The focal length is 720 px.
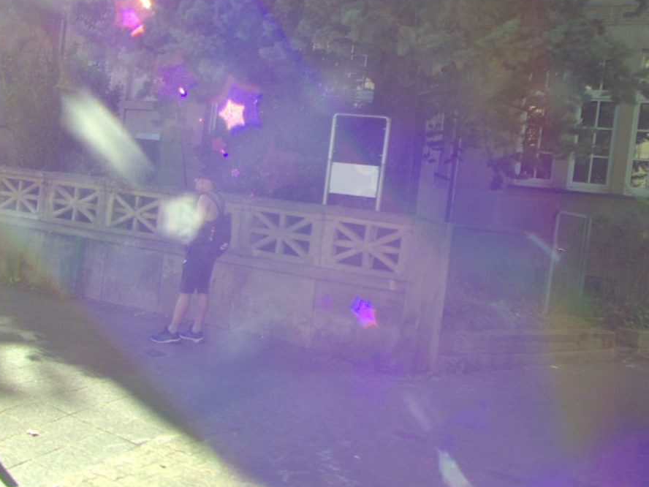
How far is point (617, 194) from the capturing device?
11735 millimetres

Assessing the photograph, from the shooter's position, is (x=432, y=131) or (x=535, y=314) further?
(x=432, y=131)

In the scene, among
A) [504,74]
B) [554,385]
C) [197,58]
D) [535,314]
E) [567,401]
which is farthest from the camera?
[535,314]

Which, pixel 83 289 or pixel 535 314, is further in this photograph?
pixel 535 314

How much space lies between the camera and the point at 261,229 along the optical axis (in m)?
7.46

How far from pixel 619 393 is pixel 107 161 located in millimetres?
8068

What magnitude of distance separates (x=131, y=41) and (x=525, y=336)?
17.2 ft

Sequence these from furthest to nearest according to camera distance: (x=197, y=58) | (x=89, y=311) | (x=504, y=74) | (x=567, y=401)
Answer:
(x=89, y=311), (x=567, y=401), (x=197, y=58), (x=504, y=74)

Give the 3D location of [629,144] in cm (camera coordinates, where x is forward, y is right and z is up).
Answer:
(1167, 473, 149)

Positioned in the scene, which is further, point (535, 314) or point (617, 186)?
point (617, 186)

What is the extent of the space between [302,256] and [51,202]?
3423 millimetres

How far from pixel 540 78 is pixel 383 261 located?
2.21 m

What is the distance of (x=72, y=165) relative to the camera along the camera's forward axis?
1056cm

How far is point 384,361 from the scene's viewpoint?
6.90 metres

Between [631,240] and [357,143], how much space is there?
3.89m

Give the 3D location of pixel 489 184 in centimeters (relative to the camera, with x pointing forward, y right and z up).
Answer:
(1249, 276, 96)

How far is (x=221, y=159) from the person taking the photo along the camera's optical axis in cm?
1064

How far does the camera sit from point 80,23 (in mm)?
7201

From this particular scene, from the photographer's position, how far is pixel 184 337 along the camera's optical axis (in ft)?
22.7

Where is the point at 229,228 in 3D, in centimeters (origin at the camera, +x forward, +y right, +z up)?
(682, -92, 14)

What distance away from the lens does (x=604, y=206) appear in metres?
11.8

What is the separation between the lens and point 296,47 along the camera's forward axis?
17.7 feet

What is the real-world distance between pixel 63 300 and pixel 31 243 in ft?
3.22
